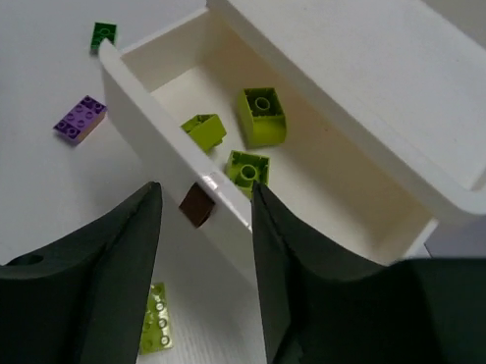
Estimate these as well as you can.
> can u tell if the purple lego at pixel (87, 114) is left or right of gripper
left
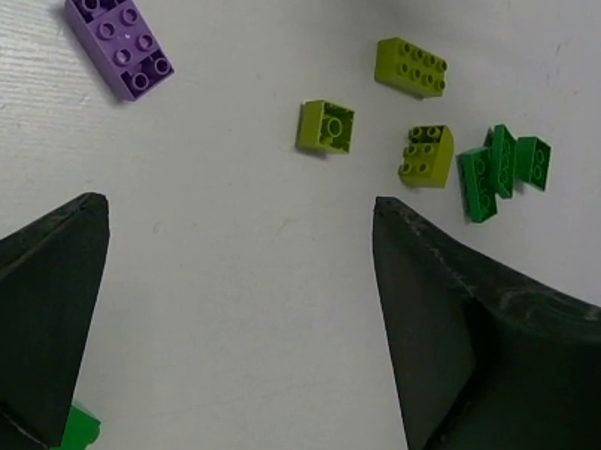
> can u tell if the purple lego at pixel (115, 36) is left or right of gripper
left
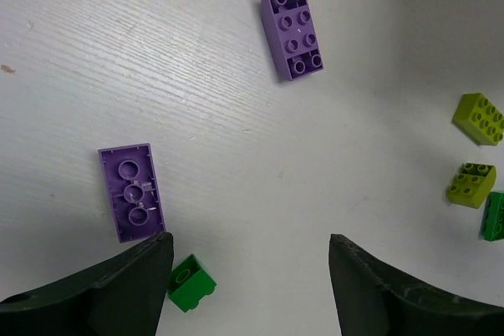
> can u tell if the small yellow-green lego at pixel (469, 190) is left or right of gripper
right
